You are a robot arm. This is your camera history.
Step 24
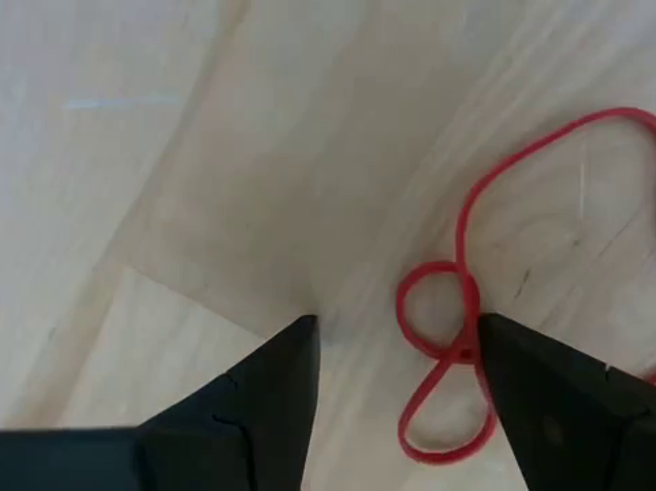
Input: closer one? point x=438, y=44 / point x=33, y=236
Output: Point x=438, y=44.
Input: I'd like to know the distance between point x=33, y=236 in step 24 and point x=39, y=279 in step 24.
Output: 0.011 m.
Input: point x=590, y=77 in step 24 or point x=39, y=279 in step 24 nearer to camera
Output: Point x=590, y=77 in step 24.
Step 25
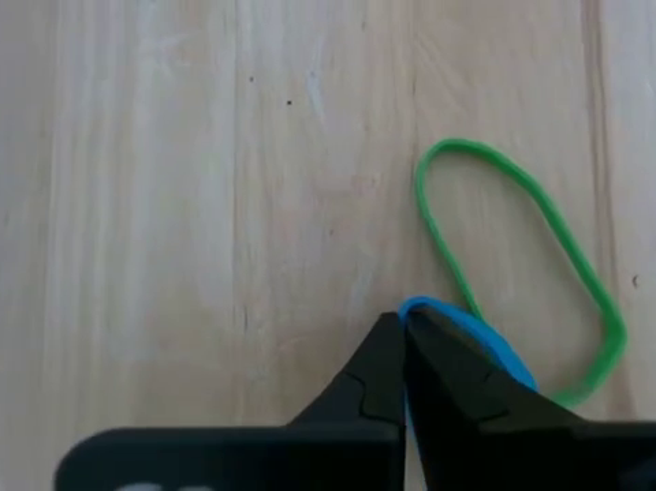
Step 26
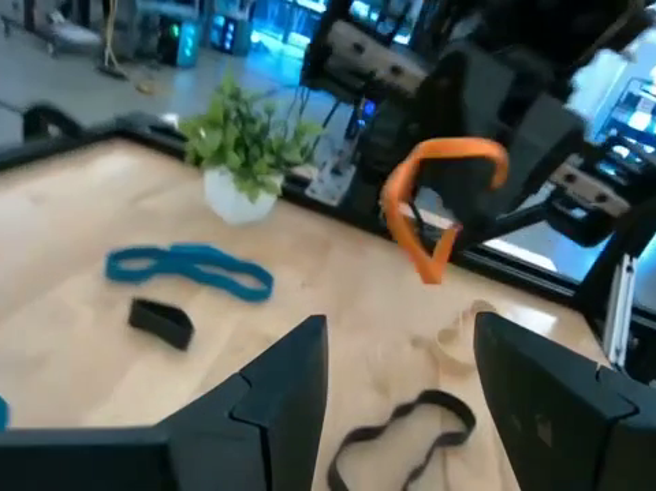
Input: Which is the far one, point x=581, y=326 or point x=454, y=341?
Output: Point x=581, y=326.
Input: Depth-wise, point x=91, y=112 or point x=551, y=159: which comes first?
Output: Point x=551, y=159.
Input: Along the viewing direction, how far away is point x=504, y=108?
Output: 0.195 m.
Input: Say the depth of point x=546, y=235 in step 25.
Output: 0.094 m.
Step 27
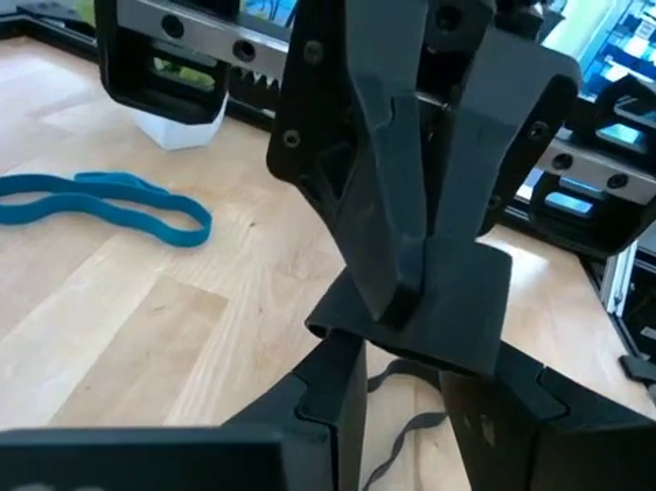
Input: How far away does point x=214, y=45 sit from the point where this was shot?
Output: 0.131 m.
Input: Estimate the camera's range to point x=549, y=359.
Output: 0.365 m.
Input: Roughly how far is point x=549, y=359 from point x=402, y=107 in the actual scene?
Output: 0.349 m.
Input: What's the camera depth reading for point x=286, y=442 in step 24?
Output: 0.074 m.
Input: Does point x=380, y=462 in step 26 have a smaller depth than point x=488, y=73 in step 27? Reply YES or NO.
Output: NO.
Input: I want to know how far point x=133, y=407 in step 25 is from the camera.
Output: 0.094 m.
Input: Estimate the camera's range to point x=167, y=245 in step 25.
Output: 0.095 m.
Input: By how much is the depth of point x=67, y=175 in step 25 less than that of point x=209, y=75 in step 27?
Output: 0.051 m.
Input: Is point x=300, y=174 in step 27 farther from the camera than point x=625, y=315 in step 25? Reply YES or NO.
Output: YES.
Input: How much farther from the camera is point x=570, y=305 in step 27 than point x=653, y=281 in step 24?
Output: 0.356 m.
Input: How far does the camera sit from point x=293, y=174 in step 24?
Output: 0.092 m.
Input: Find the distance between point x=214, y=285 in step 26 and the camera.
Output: 0.419 m.
